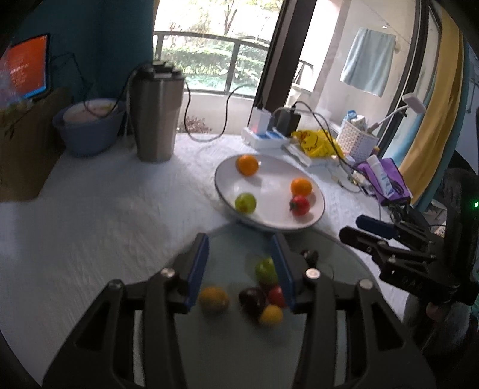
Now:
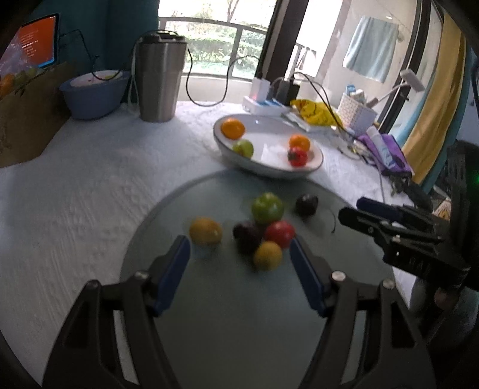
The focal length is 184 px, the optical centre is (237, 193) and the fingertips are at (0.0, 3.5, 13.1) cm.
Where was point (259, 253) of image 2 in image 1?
[263, 316]
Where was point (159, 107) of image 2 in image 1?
[157, 148]
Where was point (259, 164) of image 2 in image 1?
[261, 223]
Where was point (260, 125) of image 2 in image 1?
[261, 166]
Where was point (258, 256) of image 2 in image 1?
[262, 319]
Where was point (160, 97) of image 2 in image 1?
[158, 138]
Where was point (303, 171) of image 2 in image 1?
[305, 227]
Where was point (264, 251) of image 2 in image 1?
[267, 314]
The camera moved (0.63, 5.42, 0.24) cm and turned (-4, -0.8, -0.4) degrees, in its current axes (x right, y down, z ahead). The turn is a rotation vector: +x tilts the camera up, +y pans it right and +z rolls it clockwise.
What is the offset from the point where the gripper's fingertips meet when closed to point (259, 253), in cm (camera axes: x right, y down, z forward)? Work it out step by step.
In image 1: (263, 316)
Lens distortion: too large to triangulate
Depth ≈ 14.2 cm
Right of the camera ≈ 1.8 cm
Down from the camera ≈ 4.9 cm
Offset = (right, down, depth) - fingertips = (1.8, 4.9, 14.2) - (0.0, 3.5, 13.1) = (1.8, 1.4, 1.1) cm
Would closing now pinch that exact spot? maybe
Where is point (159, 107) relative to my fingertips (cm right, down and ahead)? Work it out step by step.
In image 1: (157, 148)
Lens distortion: too large to triangulate
Depth ≈ 27.4 cm
Right of the camera ≈ -13.6 cm
Down from the camera ≈ -14.8 cm
Offset = (right, down, depth) - fingertips = (-13.6, -14.8, 27.4) - (0.0, 3.5, 13.1) = (-13.6, -18.3, 14.3) cm
Would closing now pinch that exact spot? no
